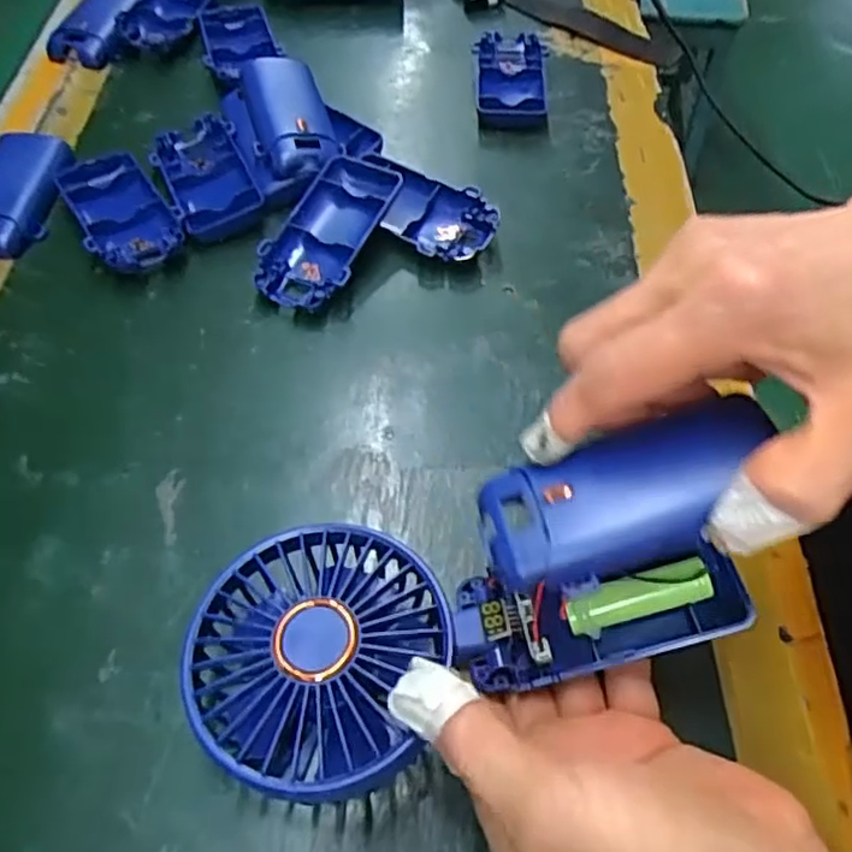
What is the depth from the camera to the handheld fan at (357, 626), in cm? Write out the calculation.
Edges: (217, 764), (716, 551)
Actual size parallel to the image plane ≈ 17.8 cm
Apparent size = √((716 − 217)² + (764 − 551)²) = 543 px
Focal length ≈ 740 px
Depth = focal length × actual size / apparent size = 740 × 17.8 / 543 = 24.3 cm
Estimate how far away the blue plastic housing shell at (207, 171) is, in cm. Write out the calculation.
Edges: (172, 131), (226, 239)
Actual size parallel to the image plane ≈ 6.8 cm
Apparent size = √((226 − 172)² + (239 − 131)²) = 121 px
Depth = focal length × actual size / apparent size = 740 × 6.8 / 121 = 41.6 cm
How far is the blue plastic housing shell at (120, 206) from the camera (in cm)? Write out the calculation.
Edges: (78, 162), (158, 267)
Actual size parallel to the image plane ≈ 7.2 cm
Apparent size = √((158 − 78)² + (267 − 162)²) = 132 px
Depth = focal length × actual size / apparent size = 740 × 7.2 / 132 = 40.4 cm
